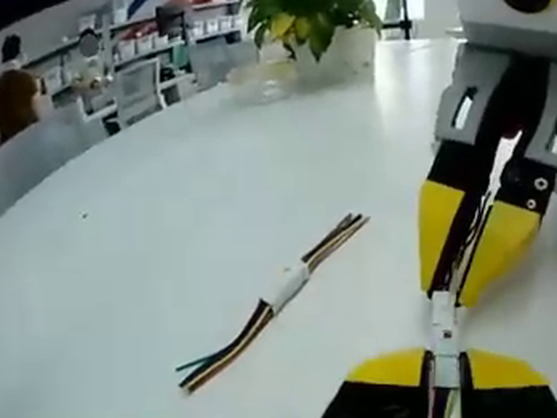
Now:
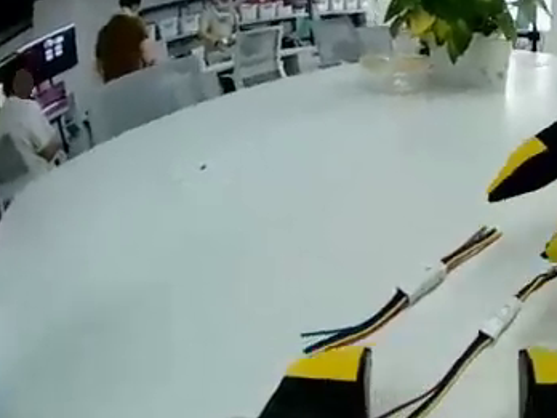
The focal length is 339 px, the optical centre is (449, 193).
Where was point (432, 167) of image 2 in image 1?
[296, 166]
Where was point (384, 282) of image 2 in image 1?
[250, 295]
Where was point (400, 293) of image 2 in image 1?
[263, 304]
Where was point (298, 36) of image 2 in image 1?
[176, 65]
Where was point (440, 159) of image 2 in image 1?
[305, 157]
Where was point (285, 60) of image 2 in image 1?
[166, 92]
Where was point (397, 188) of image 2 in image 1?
[261, 194]
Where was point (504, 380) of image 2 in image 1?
hidden
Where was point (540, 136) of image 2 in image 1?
moved
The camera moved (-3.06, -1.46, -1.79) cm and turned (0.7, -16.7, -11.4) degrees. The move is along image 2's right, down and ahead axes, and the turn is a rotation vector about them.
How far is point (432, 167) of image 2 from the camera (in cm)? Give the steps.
Match in image 1: (296, 166)
Lens distortion: too large to triangulate
Estimated depth ≈ 36.0 cm
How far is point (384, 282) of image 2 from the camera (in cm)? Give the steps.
Match in image 1: (250, 295)
Lens distortion: too large to triangulate
Estimated depth ≈ 20.7 cm
